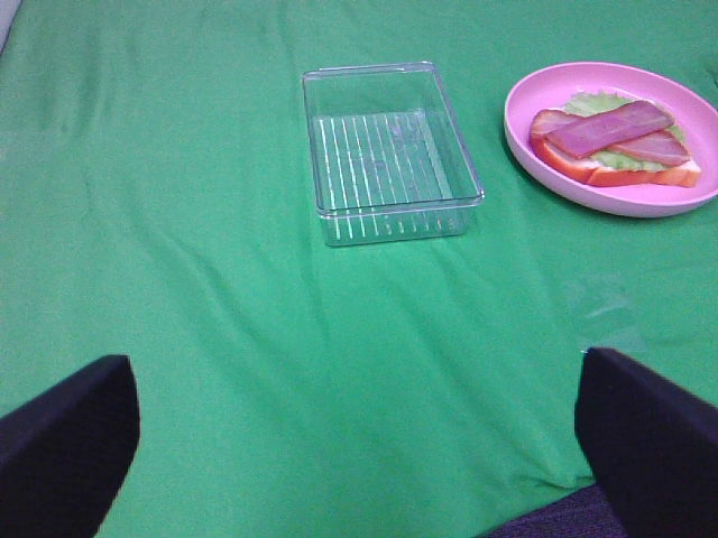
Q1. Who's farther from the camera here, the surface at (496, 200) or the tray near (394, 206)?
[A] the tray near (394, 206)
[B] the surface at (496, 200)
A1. [B] the surface at (496, 200)

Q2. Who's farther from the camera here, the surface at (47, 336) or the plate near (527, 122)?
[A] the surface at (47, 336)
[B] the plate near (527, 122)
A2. [B] the plate near (527, 122)

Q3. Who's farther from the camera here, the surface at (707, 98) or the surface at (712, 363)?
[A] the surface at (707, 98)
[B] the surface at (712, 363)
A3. [A] the surface at (707, 98)

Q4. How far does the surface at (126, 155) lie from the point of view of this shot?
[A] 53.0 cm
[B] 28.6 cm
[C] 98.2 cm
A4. [A] 53.0 cm

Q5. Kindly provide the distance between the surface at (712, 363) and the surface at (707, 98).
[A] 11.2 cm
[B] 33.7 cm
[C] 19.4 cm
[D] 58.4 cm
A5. [B] 33.7 cm

